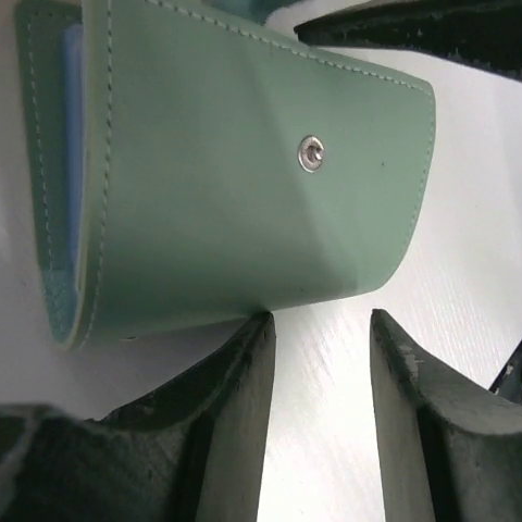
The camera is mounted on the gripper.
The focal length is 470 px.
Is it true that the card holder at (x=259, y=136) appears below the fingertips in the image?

No.

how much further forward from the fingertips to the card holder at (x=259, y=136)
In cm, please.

About 0.8 centimeters along the axis.

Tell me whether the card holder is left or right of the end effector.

The answer is left.

